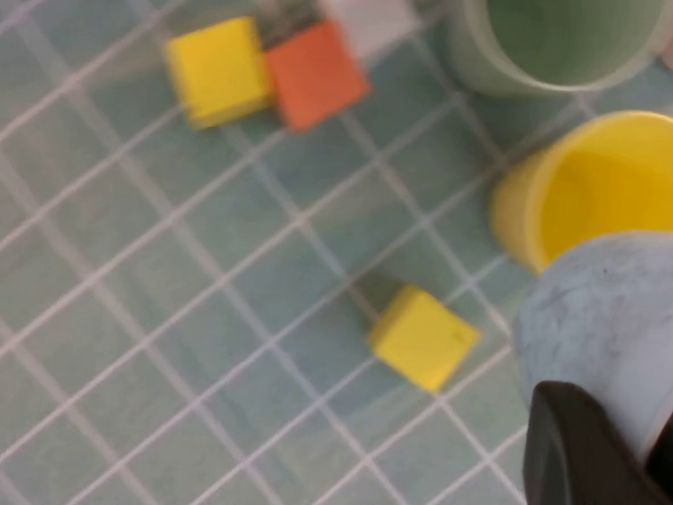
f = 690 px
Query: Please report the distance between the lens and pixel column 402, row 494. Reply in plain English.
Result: Seen from the camera, pixel column 402, row 494 lies at a depth of 0.347 metres.
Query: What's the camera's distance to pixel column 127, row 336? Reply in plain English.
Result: The picture puts pixel column 127, row 336 at a depth of 0.332 metres.
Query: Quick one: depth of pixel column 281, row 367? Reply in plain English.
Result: In camera coordinates, pixel column 281, row 367 has a depth of 0.338 metres.
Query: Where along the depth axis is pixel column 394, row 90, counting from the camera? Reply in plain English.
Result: Measured from the camera, pixel column 394, row 90 is 0.336 metres away.
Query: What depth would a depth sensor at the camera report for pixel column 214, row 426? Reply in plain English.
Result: Pixel column 214, row 426 appears at a camera distance of 0.337 metres.
